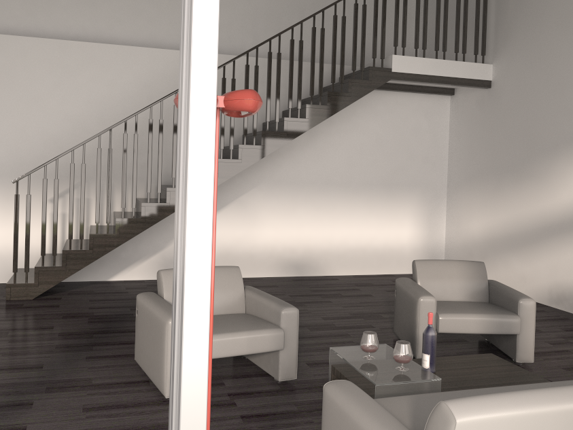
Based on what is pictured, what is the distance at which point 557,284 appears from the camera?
6.94 meters

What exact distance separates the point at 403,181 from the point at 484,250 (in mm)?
1518

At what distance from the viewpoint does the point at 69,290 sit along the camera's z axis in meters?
7.08

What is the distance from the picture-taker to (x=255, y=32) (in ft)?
29.7

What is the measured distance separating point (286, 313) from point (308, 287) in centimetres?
356

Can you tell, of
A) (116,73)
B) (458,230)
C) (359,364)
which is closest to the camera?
(359,364)

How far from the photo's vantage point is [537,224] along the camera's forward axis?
723cm

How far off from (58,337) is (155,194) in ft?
9.68

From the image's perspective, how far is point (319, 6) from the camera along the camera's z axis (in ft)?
30.6

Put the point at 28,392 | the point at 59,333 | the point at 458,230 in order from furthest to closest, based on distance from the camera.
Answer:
the point at 458,230 → the point at 59,333 → the point at 28,392

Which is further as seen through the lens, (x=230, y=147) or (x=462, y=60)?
(x=462, y=60)

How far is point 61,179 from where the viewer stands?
24.5 feet

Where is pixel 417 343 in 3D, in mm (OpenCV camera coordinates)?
(1023, 998, 4759)

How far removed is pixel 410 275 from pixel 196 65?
8.03 metres

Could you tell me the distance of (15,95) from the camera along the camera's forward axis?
7.22 metres

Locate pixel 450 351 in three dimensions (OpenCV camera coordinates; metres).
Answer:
(1.38, 1.15, 5.14)

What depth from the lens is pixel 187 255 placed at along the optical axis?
1.23 m

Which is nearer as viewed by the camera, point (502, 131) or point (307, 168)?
point (502, 131)

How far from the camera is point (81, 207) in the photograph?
261 inches

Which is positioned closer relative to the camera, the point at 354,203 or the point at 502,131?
the point at 502,131

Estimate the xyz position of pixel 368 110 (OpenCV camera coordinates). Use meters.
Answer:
(1.18, -1.51, 8.62)

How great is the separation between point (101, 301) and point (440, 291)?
3.56 metres

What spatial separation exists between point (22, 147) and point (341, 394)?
6033mm
